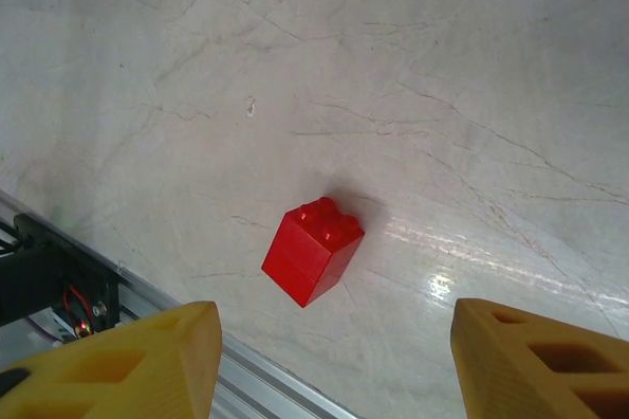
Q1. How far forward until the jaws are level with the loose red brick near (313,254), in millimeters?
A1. 90 mm

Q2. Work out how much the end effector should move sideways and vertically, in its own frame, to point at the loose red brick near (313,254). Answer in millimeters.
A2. 9 mm left, 52 mm down

